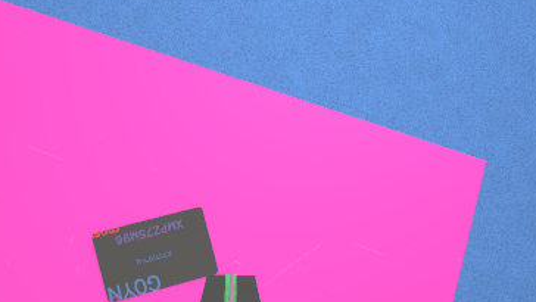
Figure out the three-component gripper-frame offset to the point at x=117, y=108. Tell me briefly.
0.089 m to the left, 0.046 m up and 0.201 m forward, relative to the hand.

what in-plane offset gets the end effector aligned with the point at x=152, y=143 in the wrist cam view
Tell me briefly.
Move 0.063 m to the left and 0.019 m up.

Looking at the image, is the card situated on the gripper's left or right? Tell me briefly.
Confirmed: left.

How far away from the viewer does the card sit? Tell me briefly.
The card sits about 0.328 m away.

